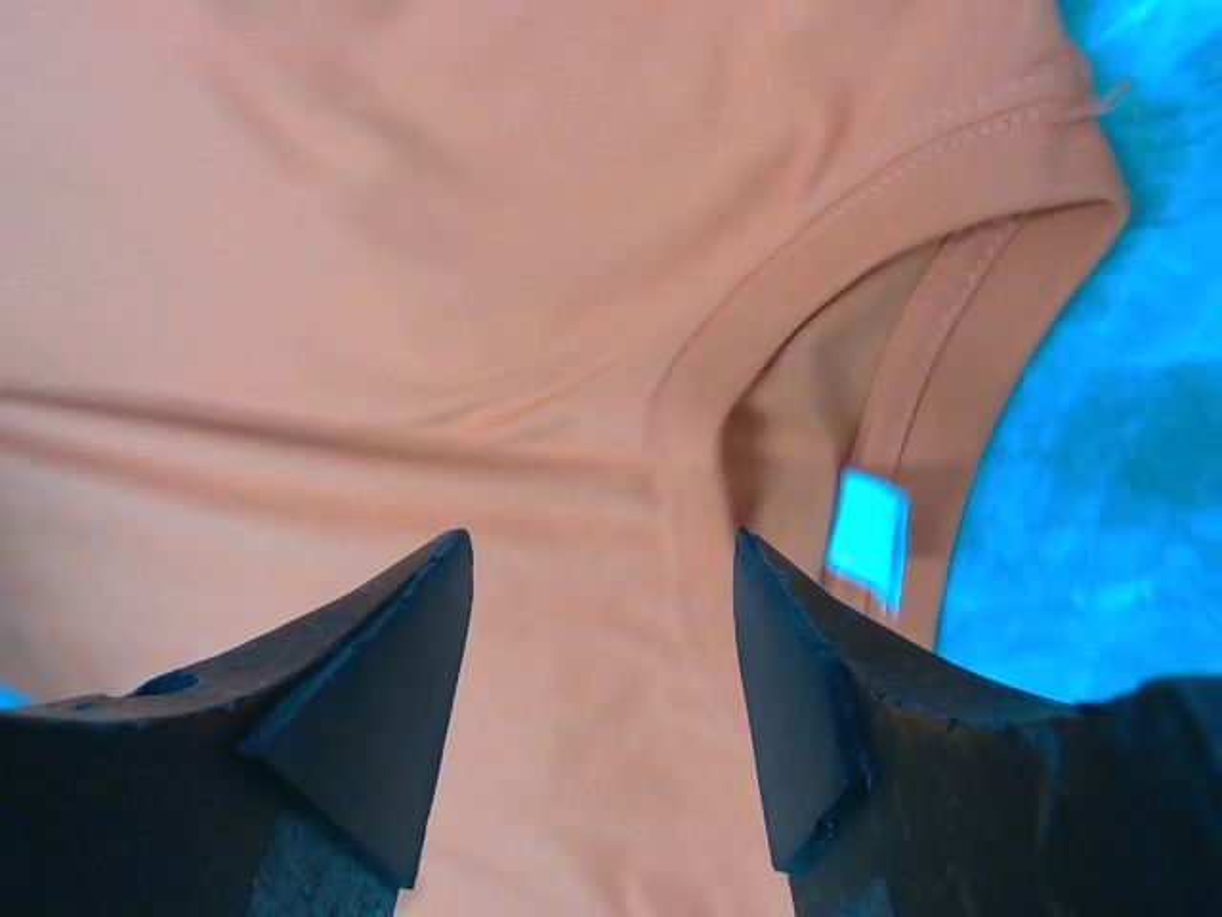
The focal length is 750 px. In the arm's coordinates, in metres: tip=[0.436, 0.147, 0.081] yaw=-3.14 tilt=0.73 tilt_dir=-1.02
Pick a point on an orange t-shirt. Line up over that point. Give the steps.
Orange t-shirt: at (569, 281)
Going straight down, the gripper lands at: (706, 468)
Error right in the image ≈ -0.045 m
Error up in the image ≈ 0.048 m
Image right, in the arm's axes = (cos(yaw), sin(yaw)) = (cos(-3.14), sin(-3.14)) = (-1.000, -0.002)
Image up, in the arm's axes = (-sin(yaw), cos(yaw)) = (0.002, -1.000)
Move = error right × image right + error up × image up = -0.045 × (-1.000, -0.002) + 0.048 × (0.002, -1.000) = (0.045, -0.048) m
New position = tip + move = (0.436, 0.147) + (0.045, -0.048) = (0.481, 0.099) m
Distance to move = √(0.045² + (-0.048)²) = 0.066 m
Already lined up (within 0.02 m)? 0.066 ≥ 0.02, so no
